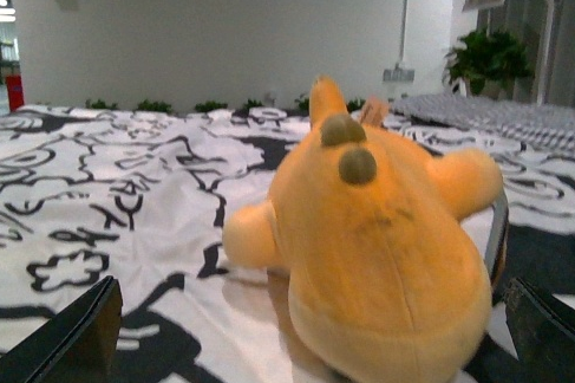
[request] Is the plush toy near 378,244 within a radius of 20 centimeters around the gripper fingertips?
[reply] Yes
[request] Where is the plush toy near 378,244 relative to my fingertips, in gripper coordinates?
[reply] Right 3.8 centimeters, down 5.2 centimeters, forward 8.7 centimeters
